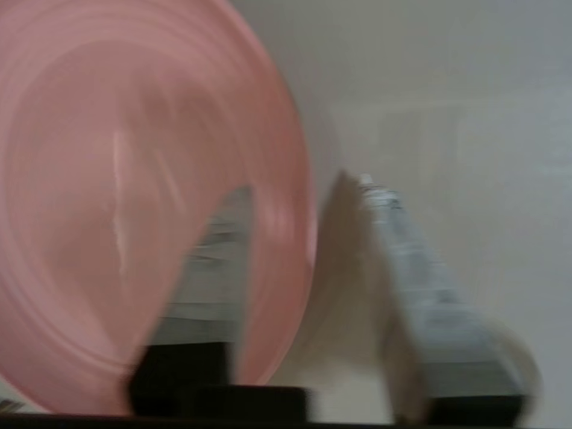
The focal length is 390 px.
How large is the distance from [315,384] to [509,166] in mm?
113

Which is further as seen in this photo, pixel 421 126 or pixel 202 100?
pixel 202 100

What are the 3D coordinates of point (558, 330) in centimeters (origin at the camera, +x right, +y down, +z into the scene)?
(9.1, 3.9, 13.1)

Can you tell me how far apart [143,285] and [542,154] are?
17.1cm

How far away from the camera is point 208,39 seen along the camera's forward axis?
0.15 metres

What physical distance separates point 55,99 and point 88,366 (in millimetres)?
131

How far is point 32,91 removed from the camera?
7.03 inches

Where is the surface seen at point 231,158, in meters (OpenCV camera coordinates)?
(-0.023, -0.023, 0.164)

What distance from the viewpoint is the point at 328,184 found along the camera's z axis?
0.15m

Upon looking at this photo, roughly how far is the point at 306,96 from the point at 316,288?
0.08 metres

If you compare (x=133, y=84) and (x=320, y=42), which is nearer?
(x=320, y=42)

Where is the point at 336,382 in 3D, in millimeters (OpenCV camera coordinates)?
(21, 70, 162)

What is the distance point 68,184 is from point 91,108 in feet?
0.13

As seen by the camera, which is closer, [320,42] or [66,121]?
[320,42]

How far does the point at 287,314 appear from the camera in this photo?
16.2 centimetres

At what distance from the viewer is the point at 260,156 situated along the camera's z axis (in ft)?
0.52

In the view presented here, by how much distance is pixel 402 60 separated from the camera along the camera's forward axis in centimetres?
13.1

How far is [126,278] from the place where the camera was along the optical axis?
18.9cm

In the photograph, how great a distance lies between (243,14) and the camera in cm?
14.5

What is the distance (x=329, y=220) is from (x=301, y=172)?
0.02m

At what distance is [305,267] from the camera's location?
0.16 m
